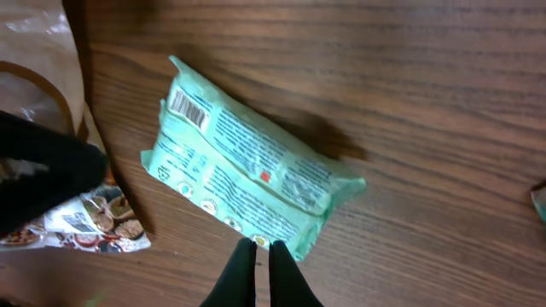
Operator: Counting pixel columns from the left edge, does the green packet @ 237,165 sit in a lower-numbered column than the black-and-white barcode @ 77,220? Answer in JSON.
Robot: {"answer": "no"}
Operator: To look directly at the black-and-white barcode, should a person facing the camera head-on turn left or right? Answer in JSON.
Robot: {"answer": "right"}
